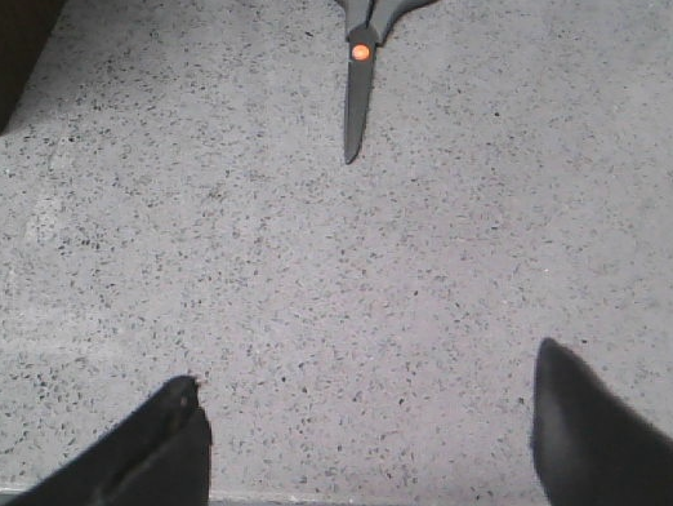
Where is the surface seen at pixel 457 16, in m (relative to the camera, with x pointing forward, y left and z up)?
(0.411, -0.079, 0.154)

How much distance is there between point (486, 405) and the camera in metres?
0.275

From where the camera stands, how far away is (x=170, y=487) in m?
0.097

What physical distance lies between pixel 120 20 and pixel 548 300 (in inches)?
11.63

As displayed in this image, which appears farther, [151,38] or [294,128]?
[151,38]

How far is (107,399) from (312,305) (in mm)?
94

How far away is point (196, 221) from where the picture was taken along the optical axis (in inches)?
12.43

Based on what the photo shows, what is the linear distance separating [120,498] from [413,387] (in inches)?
8.17

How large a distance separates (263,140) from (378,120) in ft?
0.217

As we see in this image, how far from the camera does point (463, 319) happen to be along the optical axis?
296 millimetres

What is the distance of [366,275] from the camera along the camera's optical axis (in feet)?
1.001

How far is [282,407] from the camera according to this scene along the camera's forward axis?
270 millimetres

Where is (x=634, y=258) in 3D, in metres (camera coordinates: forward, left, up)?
(0.319, -0.152, -0.003)

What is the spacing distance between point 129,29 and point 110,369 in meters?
0.214

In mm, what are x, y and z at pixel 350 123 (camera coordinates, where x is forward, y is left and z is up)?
(353, -8, 72)

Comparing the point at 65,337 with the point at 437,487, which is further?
the point at 65,337

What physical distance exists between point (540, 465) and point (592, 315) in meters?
0.207

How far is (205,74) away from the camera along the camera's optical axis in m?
0.369

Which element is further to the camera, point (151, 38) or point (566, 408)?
point (151, 38)

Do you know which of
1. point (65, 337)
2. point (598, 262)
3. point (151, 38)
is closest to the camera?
point (65, 337)

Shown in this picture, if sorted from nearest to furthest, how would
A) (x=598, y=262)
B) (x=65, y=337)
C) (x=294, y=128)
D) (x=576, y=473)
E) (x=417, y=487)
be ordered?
(x=576, y=473) → (x=417, y=487) → (x=65, y=337) → (x=598, y=262) → (x=294, y=128)

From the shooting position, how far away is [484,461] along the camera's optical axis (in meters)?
0.262

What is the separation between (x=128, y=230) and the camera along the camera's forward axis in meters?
0.311
